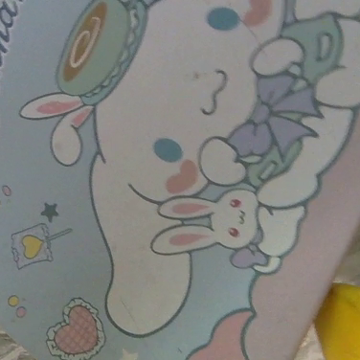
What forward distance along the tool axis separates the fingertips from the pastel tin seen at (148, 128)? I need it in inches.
0.8 inches.

